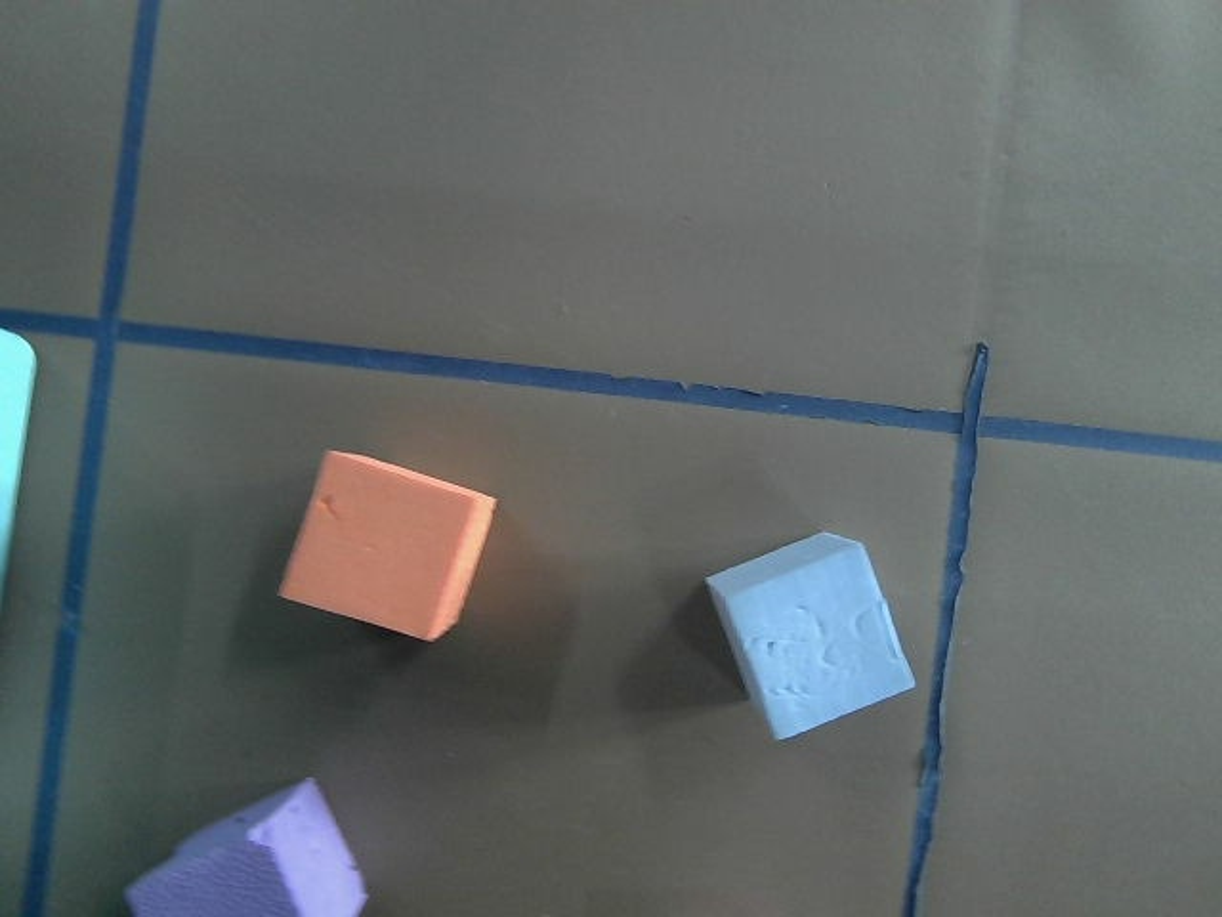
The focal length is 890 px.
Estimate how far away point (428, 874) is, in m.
0.405
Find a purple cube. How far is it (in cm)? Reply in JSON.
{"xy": [273, 860], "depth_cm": 34.7}
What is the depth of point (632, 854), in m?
0.407
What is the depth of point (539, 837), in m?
0.406
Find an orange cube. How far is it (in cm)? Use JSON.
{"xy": [392, 535], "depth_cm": 35.1}
